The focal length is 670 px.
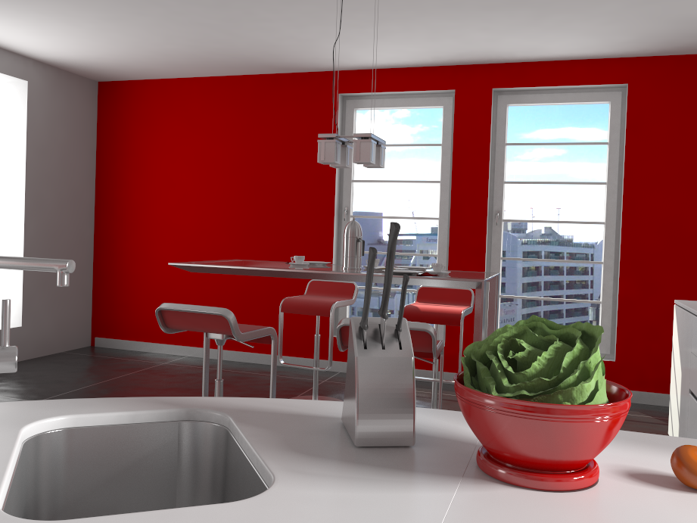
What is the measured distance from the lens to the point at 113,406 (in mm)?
1150

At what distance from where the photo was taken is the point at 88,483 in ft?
3.60

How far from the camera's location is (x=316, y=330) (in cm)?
465

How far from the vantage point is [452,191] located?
5.49m

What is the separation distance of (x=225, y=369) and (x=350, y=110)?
2484mm

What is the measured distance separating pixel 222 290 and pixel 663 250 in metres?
3.70

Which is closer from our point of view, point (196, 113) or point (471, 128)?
point (471, 128)

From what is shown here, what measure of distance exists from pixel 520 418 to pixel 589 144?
16.0ft

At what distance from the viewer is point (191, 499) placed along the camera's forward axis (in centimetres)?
115

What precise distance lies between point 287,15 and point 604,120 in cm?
260

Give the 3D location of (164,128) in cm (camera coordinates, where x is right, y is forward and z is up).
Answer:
(-174, 630, 126)

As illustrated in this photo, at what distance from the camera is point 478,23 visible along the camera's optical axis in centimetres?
437

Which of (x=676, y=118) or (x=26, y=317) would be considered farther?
(x=26, y=317)

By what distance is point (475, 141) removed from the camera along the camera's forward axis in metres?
5.42

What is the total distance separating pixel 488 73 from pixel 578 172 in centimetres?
106

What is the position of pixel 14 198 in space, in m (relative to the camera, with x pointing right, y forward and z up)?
(-2.88, 5.74, 0.54)

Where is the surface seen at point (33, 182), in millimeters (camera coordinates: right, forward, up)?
(-2739, 5793, 685)

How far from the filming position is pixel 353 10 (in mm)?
4209

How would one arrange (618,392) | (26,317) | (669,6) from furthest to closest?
(26,317)
(669,6)
(618,392)

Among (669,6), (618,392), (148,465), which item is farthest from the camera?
(669,6)

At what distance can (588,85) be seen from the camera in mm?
5146

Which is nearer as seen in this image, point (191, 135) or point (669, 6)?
point (669, 6)

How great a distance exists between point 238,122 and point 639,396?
4041 mm
